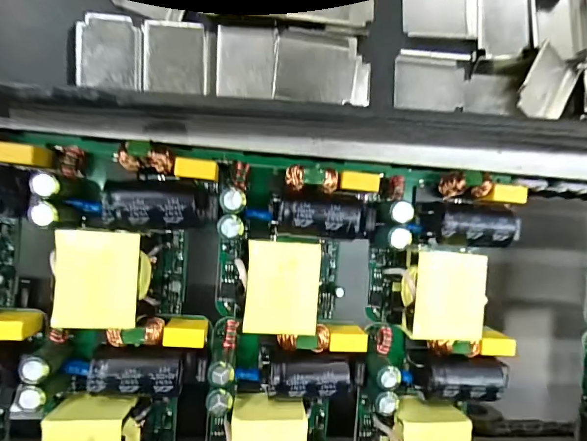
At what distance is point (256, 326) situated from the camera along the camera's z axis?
117 millimetres

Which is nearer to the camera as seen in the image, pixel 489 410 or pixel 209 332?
pixel 209 332

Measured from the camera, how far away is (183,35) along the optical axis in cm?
11.3

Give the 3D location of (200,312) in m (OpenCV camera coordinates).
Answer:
(-0.032, 0.032, 0.136)

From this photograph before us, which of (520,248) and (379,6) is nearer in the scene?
(379,6)

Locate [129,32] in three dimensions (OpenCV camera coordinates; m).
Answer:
(-0.047, -0.054, 0.111)

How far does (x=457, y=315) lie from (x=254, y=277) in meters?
0.064

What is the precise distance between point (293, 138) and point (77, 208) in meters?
0.072

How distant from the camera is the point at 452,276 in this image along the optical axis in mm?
121

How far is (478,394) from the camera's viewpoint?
131 millimetres

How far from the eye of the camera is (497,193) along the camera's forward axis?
136 millimetres

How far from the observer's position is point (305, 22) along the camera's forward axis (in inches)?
4.54

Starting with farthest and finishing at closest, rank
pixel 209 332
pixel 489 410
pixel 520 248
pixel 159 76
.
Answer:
pixel 520 248 > pixel 489 410 > pixel 209 332 > pixel 159 76

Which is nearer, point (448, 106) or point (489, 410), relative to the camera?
point (448, 106)

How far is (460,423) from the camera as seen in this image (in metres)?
0.127

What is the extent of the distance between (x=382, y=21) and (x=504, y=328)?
216mm

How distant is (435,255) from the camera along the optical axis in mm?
121

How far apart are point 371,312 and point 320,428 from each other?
45mm

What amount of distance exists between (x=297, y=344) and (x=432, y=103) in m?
0.089

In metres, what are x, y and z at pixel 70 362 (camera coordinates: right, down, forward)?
(-0.072, 0.046, 0.127)

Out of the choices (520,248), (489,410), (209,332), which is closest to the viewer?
(209,332)

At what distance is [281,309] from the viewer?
0.117 metres

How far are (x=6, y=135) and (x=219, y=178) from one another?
6.8cm
